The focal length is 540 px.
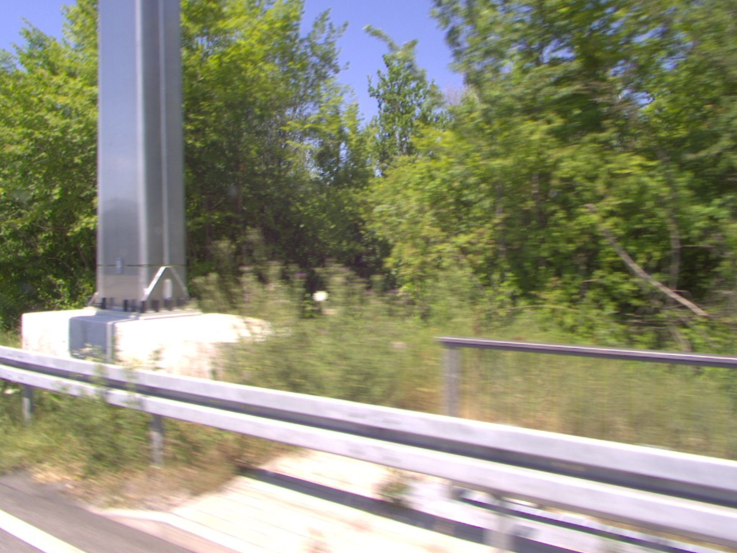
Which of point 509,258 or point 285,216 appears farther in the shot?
point 285,216

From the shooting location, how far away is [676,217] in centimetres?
779

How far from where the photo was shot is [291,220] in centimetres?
1296

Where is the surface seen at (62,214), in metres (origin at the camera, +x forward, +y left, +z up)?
(10.67, 6.22, 1.22)

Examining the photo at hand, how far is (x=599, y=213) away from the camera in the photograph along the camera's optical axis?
8.28m

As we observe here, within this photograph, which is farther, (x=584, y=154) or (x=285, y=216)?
(x=285, y=216)

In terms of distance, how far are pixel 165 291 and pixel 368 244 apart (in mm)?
6384

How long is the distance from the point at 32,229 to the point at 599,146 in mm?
13460

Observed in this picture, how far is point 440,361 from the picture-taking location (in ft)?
18.6

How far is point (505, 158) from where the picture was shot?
27.2ft

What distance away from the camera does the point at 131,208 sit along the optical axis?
736 cm

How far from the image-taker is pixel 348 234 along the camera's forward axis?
1332 centimetres

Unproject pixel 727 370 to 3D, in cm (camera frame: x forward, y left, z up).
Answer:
(672, -441, -111)

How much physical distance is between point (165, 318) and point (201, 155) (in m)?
4.65

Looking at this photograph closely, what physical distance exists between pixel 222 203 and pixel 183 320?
514 centimetres

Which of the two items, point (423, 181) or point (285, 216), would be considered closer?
point (423, 181)

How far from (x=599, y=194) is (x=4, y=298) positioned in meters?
12.4

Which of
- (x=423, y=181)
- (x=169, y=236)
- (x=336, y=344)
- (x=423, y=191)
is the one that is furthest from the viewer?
(x=423, y=181)

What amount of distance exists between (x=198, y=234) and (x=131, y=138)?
5.33 m

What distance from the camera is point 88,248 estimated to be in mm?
11776

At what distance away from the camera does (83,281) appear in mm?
12221

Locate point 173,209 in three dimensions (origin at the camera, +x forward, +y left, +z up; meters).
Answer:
(7.57, 2.80, 0.92)

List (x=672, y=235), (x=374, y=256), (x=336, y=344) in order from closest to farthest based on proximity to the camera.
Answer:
1. (x=336, y=344)
2. (x=672, y=235)
3. (x=374, y=256)
